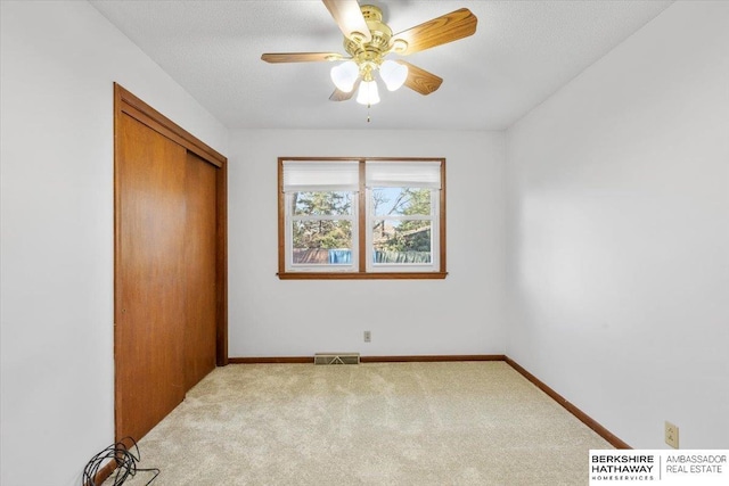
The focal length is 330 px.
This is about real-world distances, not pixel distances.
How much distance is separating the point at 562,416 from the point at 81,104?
3.69 metres

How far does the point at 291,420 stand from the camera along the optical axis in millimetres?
2469

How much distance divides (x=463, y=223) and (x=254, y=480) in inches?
119

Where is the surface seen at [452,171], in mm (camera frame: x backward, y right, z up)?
(-3775, 1006, 817)

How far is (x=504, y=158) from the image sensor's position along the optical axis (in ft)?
12.5

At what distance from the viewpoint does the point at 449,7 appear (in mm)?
1780

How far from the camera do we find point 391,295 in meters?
3.73

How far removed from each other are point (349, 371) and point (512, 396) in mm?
1540

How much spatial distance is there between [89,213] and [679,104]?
315 cm

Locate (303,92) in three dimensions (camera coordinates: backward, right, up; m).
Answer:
(-2.79, -0.51, 1.26)

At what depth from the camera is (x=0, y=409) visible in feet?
4.30

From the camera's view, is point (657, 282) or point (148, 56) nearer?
point (657, 282)

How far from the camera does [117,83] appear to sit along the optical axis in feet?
6.52

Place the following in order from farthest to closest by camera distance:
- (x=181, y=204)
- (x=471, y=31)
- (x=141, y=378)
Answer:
1. (x=181, y=204)
2. (x=141, y=378)
3. (x=471, y=31)

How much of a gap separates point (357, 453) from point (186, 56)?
9.34 feet

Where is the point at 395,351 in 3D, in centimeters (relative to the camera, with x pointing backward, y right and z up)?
(-372, 35, -121)

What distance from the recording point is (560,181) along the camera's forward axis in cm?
274

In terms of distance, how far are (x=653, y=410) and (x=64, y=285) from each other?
10.4 ft

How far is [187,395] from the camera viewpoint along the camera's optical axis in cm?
291

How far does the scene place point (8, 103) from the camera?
1352mm

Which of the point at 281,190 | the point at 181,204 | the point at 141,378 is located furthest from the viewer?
the point at 281,190

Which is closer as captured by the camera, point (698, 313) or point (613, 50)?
point (698, 313)

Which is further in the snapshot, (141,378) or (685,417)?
(141,378)
